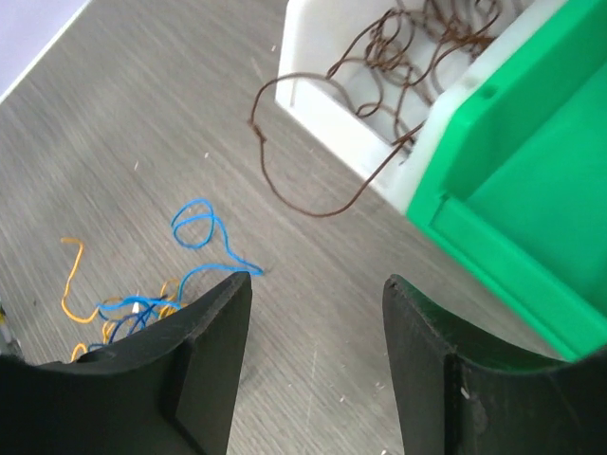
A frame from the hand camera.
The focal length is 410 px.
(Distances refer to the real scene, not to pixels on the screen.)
The distance from the point at <499, 108> to the point at <264, 208> is 6.5 inches.
The point at <201, 412> and the point at <385, 299> sit about 2.8 inches from each other.
The camera sees the point at <592, 60> at a depth of 8.3 inches.
The point at <321, 149> has a depth from the camera of 11.3 inches.
Looking through the camera, the point at <385, 299> is about 5.4 inches away.
From the viewpoint of this photo, the point at <201, 412> is 3.5 inches away.
Measured point to point, the point at <169, 69> and the point at <321, 149> are 7.0 inches apart.
The point at <169, 69> is more remote from the camera than the point at <499, 108> by 7.7 inches.
